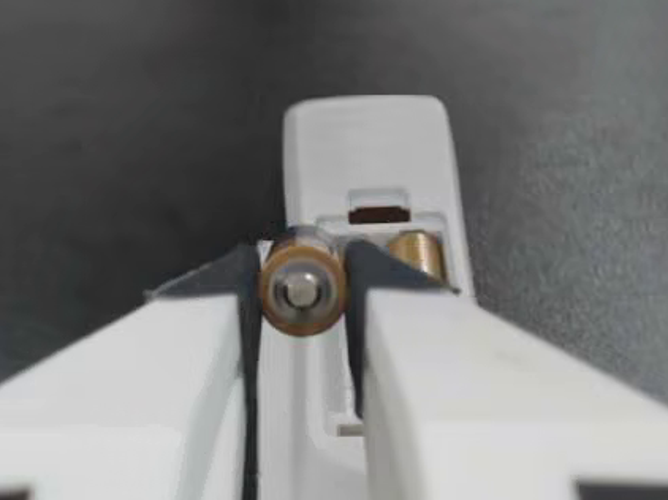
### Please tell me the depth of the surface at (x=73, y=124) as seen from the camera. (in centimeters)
About 30.5 cm

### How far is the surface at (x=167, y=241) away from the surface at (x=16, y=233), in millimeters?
About 43 mm

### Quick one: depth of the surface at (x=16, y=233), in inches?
About 10.9 in

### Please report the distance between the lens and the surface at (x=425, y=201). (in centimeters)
About 25.2 cm

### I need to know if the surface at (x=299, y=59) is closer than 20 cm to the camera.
No

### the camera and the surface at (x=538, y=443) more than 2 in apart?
Yes

